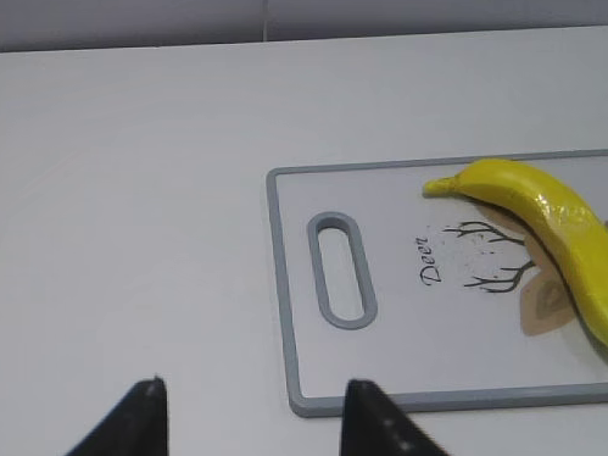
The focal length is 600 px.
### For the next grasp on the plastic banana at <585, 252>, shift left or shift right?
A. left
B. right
B. right

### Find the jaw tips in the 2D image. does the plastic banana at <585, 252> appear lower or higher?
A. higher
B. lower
A. higher

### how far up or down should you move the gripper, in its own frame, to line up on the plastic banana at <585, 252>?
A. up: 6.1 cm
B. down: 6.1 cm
B. down: 6.1 cm

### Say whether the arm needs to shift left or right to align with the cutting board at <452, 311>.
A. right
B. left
A. right

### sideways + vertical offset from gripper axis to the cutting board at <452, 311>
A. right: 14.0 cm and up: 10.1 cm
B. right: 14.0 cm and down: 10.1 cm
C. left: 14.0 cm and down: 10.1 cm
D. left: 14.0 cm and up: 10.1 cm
B. right: 14.0 cm and down: 10.1 cm

